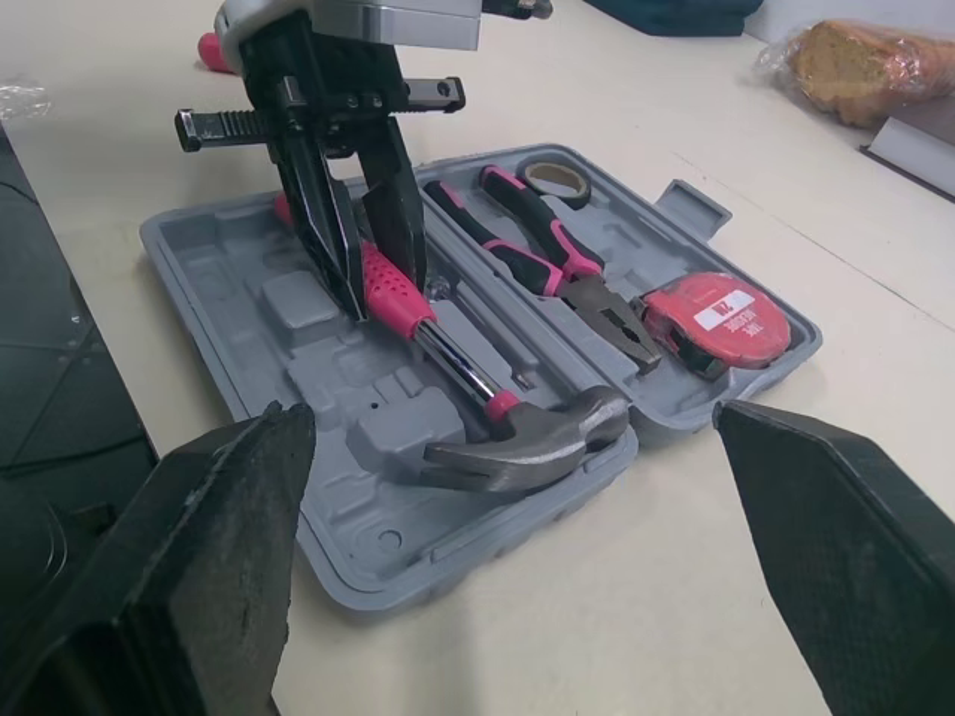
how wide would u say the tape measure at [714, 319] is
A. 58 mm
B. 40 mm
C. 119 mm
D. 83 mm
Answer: A
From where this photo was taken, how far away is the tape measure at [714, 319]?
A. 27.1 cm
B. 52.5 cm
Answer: A
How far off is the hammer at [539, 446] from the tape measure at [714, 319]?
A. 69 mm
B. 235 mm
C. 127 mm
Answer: C
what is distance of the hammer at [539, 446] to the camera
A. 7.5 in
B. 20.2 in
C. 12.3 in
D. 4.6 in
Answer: A
